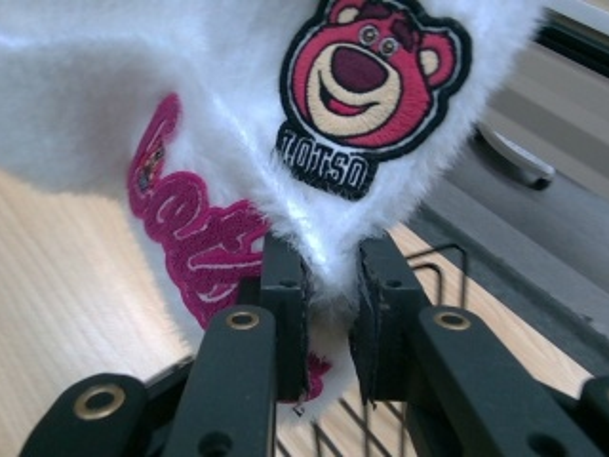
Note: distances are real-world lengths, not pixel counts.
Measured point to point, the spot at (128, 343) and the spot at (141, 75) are 281 mm apart.
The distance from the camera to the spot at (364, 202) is 95 mm.
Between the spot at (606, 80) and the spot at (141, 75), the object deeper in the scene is the spot at (606, 80).
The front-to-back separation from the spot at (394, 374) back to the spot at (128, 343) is 248 mm.
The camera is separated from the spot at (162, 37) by 97 mm.
